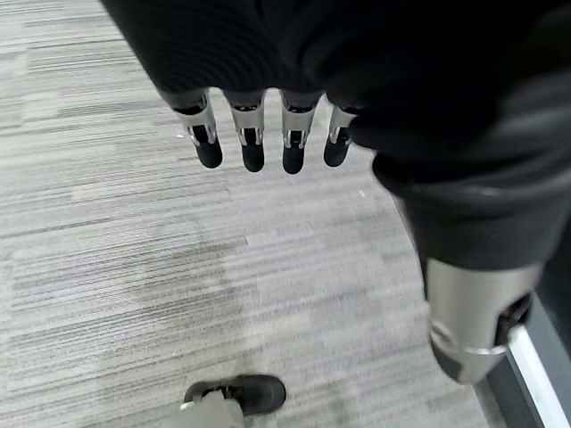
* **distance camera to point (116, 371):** 0.51 m
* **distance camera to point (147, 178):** 0.66 m
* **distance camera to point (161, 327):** 0.55 m
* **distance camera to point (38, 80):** 0.72 m
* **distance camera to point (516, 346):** 0.49 m
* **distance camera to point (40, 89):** 0.71 m
